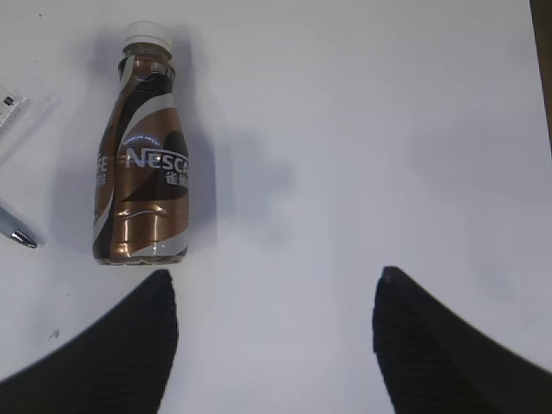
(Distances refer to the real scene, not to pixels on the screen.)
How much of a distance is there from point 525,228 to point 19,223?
1.246 ft

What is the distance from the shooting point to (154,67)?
282 mm

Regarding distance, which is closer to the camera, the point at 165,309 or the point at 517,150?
the point at 165,309

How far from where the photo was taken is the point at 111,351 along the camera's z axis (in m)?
0.08

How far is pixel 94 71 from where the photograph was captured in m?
0.32

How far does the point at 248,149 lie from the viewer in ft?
1.06

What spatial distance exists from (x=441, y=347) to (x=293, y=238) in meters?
0.24

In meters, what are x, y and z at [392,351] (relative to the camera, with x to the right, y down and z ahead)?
(0.029, 0.035, 0.106)

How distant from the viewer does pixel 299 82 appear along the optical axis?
1.092 ft

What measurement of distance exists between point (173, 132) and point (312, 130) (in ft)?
0.36

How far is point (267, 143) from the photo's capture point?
32.6 cm

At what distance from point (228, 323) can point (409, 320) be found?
0.23m

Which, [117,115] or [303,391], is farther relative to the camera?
[303,391]

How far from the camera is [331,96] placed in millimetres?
334

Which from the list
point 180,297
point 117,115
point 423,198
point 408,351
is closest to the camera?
point 408,351

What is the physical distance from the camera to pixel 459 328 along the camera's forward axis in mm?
85

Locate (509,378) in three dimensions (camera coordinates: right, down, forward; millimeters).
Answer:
(37, 27, 69)

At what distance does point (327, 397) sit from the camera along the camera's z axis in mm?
314

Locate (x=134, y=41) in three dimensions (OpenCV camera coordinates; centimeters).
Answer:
(-9.6, -11.2, 28.5)

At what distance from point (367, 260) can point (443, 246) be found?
6.2 cm

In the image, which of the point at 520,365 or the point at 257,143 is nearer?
the point at 520,365

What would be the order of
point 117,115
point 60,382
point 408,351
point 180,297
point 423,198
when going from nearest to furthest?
1. point 60,382
2. point 408,351
3. point 117,115
4. point 180,297
5. point 423,198

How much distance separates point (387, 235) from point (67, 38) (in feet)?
0.93
